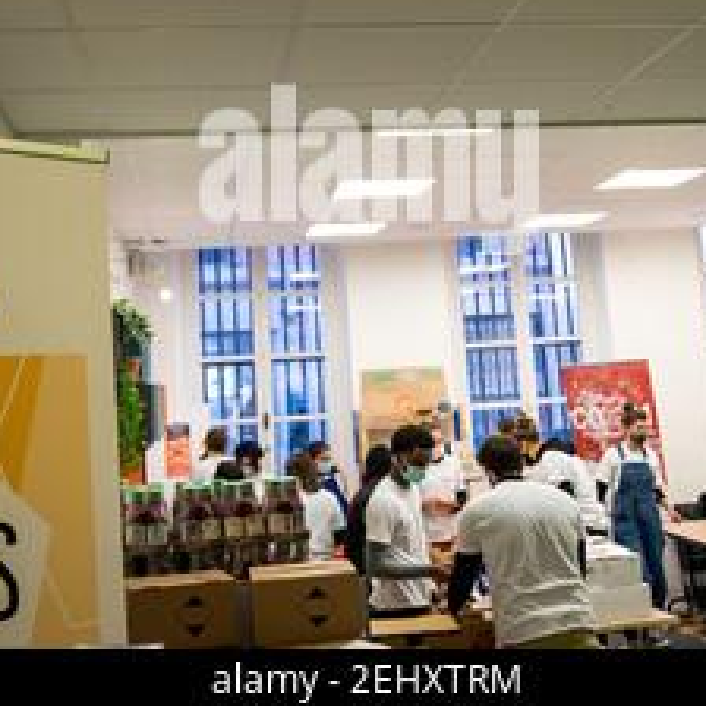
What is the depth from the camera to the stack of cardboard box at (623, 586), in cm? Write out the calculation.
Edge pixels: (605, 539), (605, 625)
Physical span parallel to the image plane: about 37.5 cm
Apparent span = 625 - 539 = 86 px
Focal length: about 1050 px
Depth = focal length * physical span / apparent span = 1050 * 37.5 / 86 = 457.8 cm
